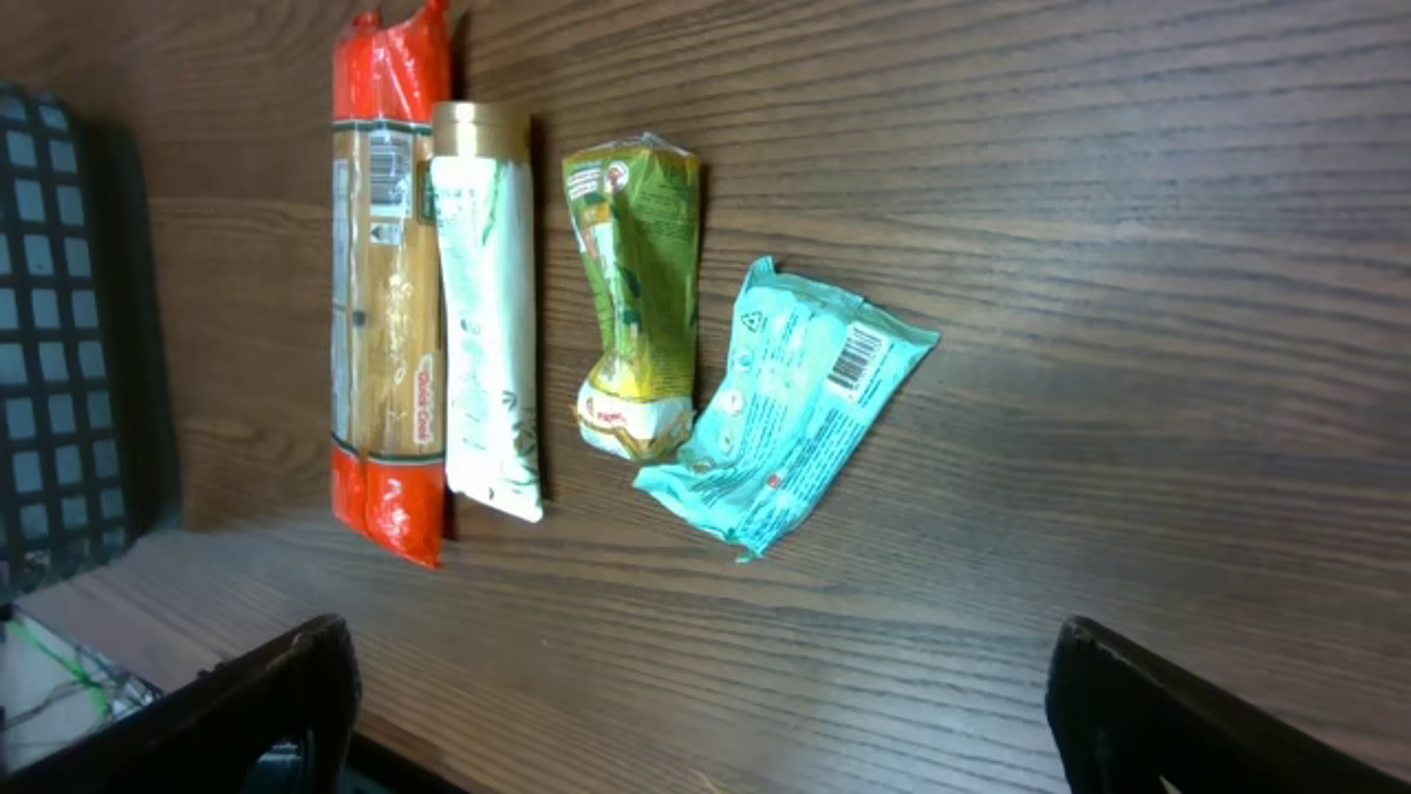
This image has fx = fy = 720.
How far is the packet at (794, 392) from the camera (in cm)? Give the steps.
Actual span ≈ 11.8 cm
Edges: (717, 537), (849, 293)
Span in the image = √((849 - 717)² + (537 - 293)²) = 277 px
Depth = focal length × actual span / span in the image = 720 × 11.8 / 277 = 30.7 cm
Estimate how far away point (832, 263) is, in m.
0.310
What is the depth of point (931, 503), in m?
0.302
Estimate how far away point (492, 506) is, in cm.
40.3
